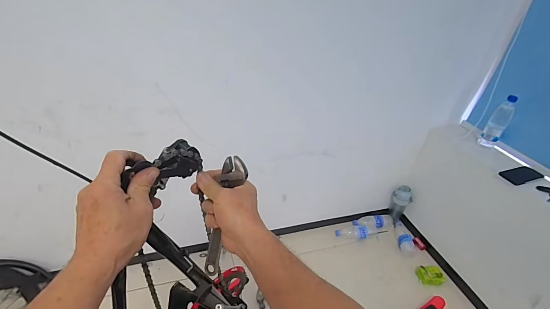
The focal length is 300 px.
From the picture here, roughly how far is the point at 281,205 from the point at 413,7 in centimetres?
105.4

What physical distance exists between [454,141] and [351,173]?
1.504 feet

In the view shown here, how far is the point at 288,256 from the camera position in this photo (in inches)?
14.70

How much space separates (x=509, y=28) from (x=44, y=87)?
1.57 meters

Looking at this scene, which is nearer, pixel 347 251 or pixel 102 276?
pixel 102 276

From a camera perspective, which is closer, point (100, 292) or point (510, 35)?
point (100, 292)

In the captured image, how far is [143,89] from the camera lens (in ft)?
3.06

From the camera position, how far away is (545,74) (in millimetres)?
1072

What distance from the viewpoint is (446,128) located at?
1.35m

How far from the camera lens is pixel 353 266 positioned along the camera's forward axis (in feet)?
4.91

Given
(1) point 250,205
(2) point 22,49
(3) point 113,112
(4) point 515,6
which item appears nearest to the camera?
(1) point 250,205

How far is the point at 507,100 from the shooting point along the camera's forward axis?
1139 mm

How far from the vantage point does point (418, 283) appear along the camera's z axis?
52.56 inches

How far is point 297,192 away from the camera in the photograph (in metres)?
1.41

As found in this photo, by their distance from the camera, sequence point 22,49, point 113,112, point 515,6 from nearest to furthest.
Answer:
1. point 22,49
2. point 113,112
3. point 515,6

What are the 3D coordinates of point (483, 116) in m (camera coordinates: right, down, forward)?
(0.870, -0.160, 1.269)

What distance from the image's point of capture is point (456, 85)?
4.411 feet

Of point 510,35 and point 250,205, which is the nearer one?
point 250,205

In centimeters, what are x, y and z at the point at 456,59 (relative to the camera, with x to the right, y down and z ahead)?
(77.9, -40.9, 130.7)

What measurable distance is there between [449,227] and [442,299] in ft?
1.10

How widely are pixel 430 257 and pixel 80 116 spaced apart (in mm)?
1604

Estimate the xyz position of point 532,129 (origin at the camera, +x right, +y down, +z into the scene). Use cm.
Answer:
(105.4, -10.3, 125.1)

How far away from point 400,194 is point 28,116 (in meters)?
1.55
